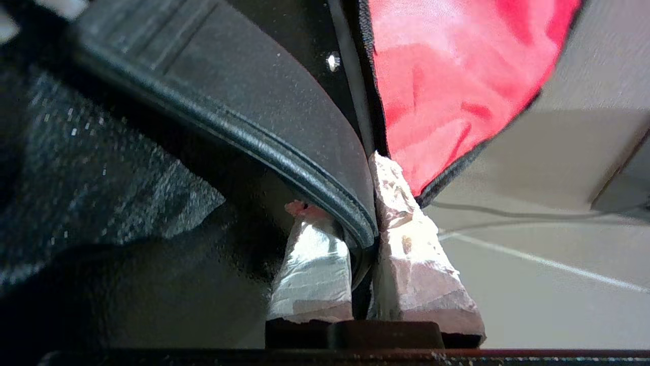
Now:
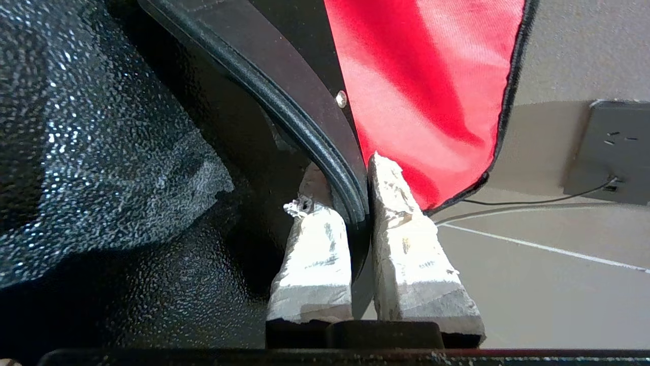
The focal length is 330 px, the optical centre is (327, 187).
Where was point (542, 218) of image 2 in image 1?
[556, 233]
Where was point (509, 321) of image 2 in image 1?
[508, 337]
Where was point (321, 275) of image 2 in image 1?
moved
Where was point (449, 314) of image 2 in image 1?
on the gripper
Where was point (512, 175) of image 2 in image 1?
[538, 186]
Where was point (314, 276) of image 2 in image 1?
moved
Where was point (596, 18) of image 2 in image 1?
out of view
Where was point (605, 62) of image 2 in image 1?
out of view
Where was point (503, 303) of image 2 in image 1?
[502, 318]
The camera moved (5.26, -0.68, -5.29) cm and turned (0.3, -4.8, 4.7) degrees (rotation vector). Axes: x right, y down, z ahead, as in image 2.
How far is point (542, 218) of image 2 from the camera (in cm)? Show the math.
Same point in image 1: (556, 233)
Lens distortion: small
Corrected for the turn = (556, 233) rotated by (-0.3, 4.8, -4.7) degrees = (603, 216)
Shift in x = 603 - 542 = 61 px
Pixels from centre = 603 - 327 = 276 px
Depth = (focal length * move right - pixels from centre * move ahead) / shift = (330 * 5.26 - 276 * (-5.29)) / 61 = (1735.8 - (-1460.04)) / 61 = 3195.84 / 61 = 52.4 cm
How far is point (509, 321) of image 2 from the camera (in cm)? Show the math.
Same point in image 1: (508, 337)
Lens distortion: small
Corrected for the turn = (508, 337) rotated by (-0.3, 4.8, -4.7) degrees = (559, 330)
Shift in x = 559 - 509 = 50 px
Pixels from centre = 559 - 327 = 232 px
Depth = (focal length * move right - pixels from centre * move ahead) / shift = (330 * 5.26 - 232 * (-5.29)) / 50 = (1735.8 - (-1227.28)) / 50 = 2963.08 / 50 = 59.3 cm
